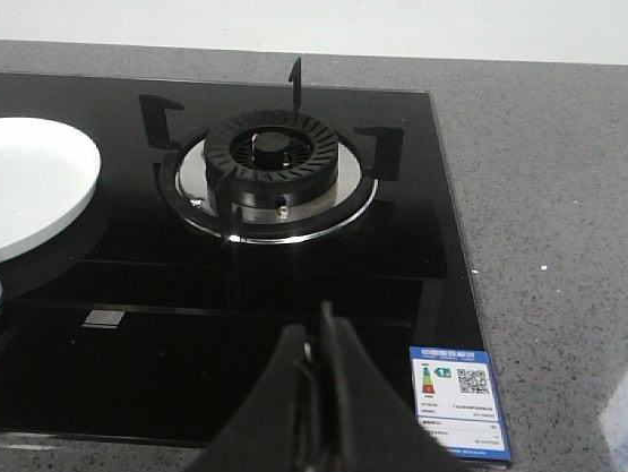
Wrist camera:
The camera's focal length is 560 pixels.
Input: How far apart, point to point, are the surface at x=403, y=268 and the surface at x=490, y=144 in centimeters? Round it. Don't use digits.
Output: Twenty centimetres.
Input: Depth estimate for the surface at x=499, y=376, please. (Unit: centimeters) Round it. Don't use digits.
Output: Thirty-three centimetres.
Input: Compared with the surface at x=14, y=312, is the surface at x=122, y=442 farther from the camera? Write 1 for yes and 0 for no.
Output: 0
